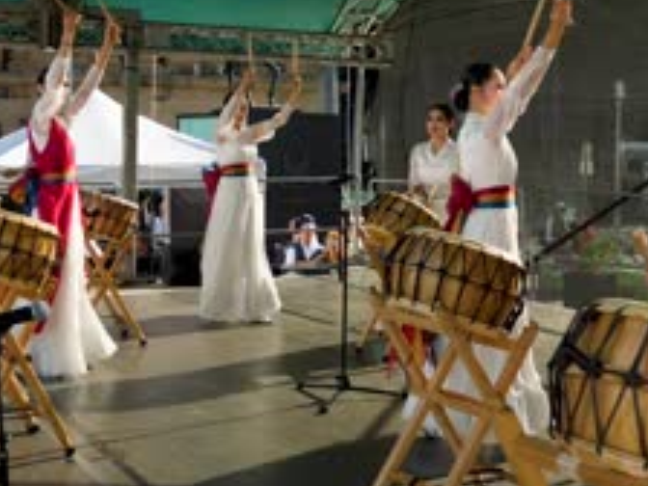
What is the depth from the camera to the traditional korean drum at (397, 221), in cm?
508.2
